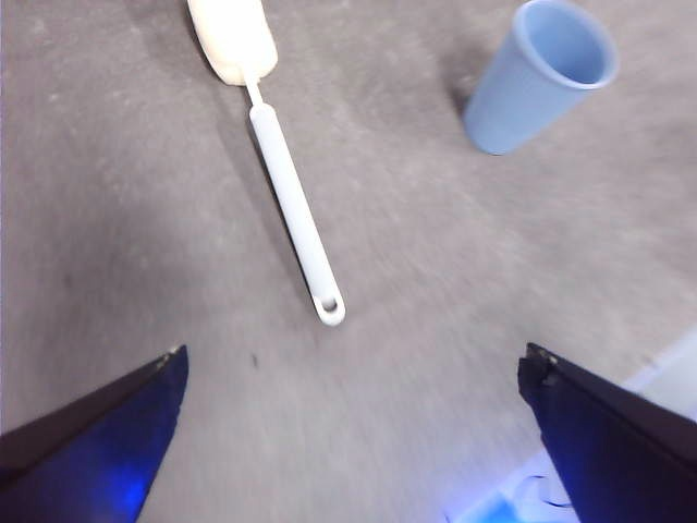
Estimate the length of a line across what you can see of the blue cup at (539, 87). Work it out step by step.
Actual size ≈ 7.0 cm
Opposite edges: (505, 38), (559, 115)
Size in the image = √((559 - 505)² + (115 - 38)²) = 94 px
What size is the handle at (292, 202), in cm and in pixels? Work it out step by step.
Actual size ≈ 17.1 cm
Opposite edges: (257, 104), (336, 323)
Size in the image = √((336 - 257)² + (323 - 104)²) = 233 px
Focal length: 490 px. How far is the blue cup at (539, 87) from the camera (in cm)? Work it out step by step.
Distance = focal length × actual size / size in the image = 490 × 7.0 / 94 = 36.5 cm
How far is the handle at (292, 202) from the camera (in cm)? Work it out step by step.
Distance = focal length × actual size / size in the image = 490 × 17.1 / 233 = 36.0 cm
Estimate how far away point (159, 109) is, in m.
0.368
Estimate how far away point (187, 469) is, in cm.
6.3
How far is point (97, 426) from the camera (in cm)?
7.7
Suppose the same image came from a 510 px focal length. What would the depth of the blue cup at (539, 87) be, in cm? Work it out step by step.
Distance = focal length × actual size / size in the image = 510 × 7.0 / 94 = 38.0 cm
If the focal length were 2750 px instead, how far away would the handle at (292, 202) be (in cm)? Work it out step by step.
Distance = focal length × actual size / size in the image = 2750 × 17.1 / 233 = 201.8 cm
